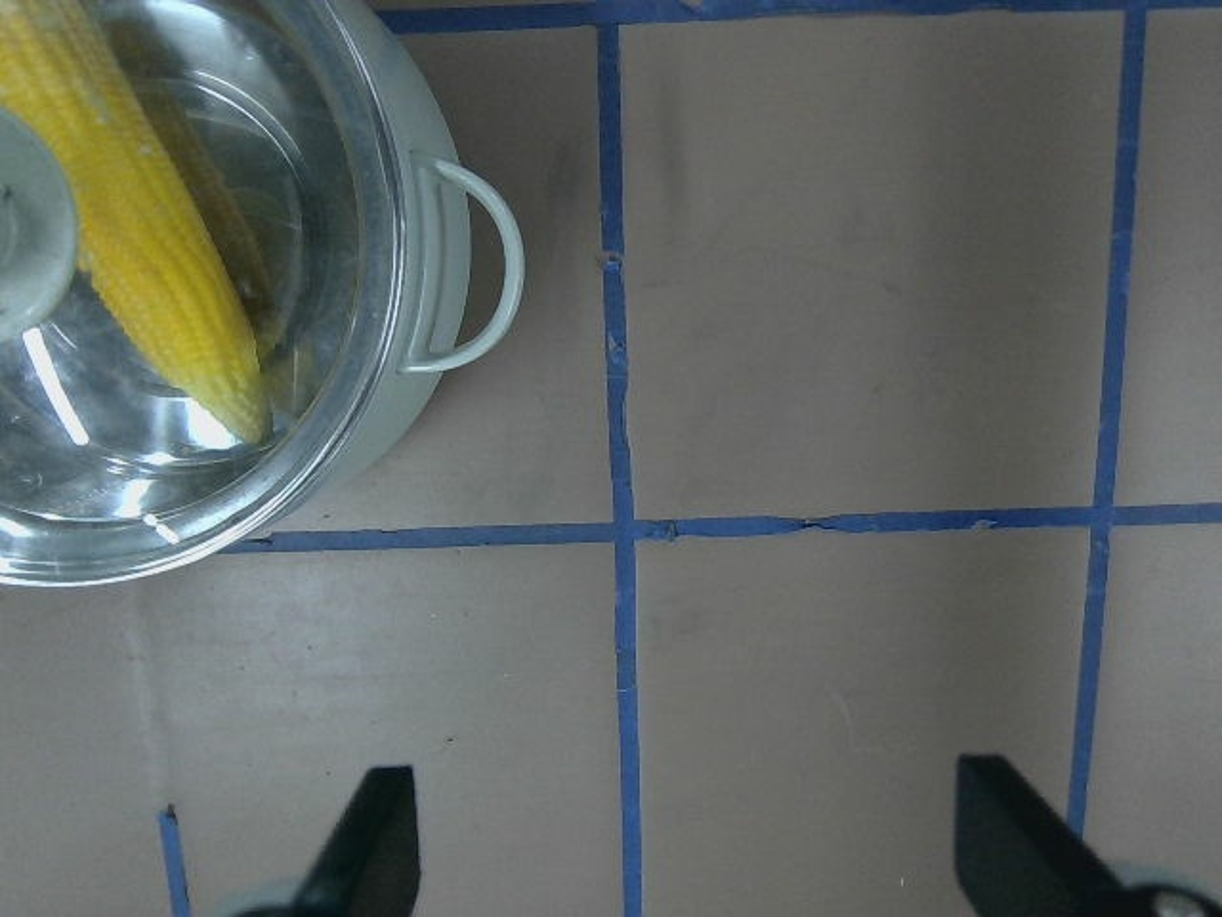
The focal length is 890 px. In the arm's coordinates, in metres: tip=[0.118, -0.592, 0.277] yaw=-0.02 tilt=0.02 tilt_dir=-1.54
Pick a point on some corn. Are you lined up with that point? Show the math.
Corn: at (165, 247)
Going straight down, the gripper lands at: (640, 503)
Error right in the picture ≈ -0.172 m
Error up in the picture ≈ 0.116 m
Picture right, in the arm's axes = (cos(yaw), sin(yaw)) = (cos(-0.02), sin(-0.02)) = (1.000, -0.020)
Picture up, in the arm's axes = (-sin(yaw), cos(yaw)) = (0.020, 1.000)
Move = error right * picture right + error up * picture up = -0.172 * (1.000, -0.020) + 0.116 * (0.020, 1.000) = (-0.170, 0.119) m
Goal = tip + move = (0.118, -0.592) + (-0.170, 0.119) = (-0.052, -0.473) m
Length of the move = sqrt((-0.170)^2 + 0.119^2) = 0.208 m
Lined up (within 0.02 m)? 0.208 >= 0.02, so no
